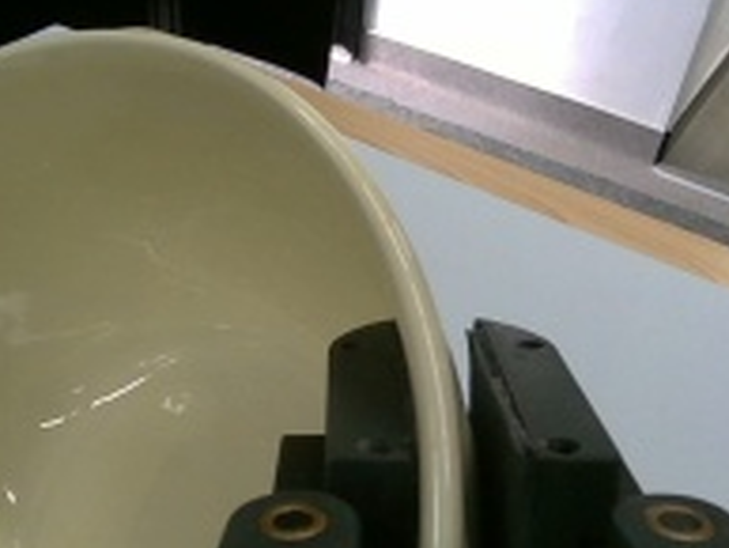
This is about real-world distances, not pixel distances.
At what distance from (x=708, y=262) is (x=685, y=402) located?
12.5cm

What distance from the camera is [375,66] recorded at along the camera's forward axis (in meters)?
2.126

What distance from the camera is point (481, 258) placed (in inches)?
15.44

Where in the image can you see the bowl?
[1, 459]

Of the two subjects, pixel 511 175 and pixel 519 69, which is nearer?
pixel 511 175

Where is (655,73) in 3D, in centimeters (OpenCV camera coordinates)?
(61.9, -42.3, 178.4)

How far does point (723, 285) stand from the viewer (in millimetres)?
413

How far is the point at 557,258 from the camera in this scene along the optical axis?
39.8 centimetres

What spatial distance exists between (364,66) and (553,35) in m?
0.500

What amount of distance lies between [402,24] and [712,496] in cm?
188.6

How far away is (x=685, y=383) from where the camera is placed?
13.25 inches

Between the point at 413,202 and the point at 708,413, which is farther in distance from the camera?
the point at 413,202

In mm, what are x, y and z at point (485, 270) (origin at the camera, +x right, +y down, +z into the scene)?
(56, -1, 386)

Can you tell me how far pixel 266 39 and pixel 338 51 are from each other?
562 millimetres

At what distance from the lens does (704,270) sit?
0.423 m

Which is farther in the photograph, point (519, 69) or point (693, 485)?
point (519, 69)

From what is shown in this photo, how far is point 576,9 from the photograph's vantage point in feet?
5.920

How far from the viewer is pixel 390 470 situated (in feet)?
0.252
